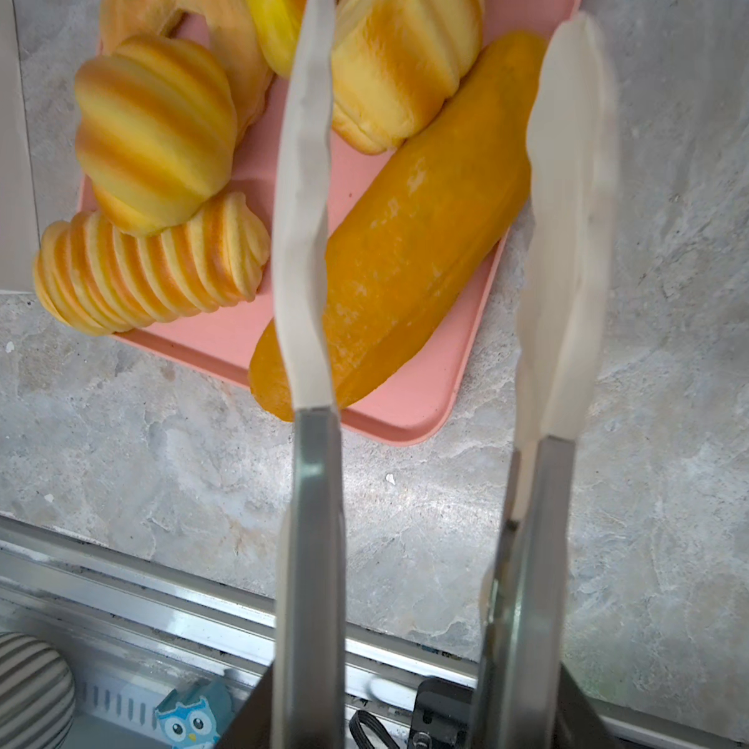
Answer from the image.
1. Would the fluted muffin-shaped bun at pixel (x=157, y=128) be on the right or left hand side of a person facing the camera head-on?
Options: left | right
right
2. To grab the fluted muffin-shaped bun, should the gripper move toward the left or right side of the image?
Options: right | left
left
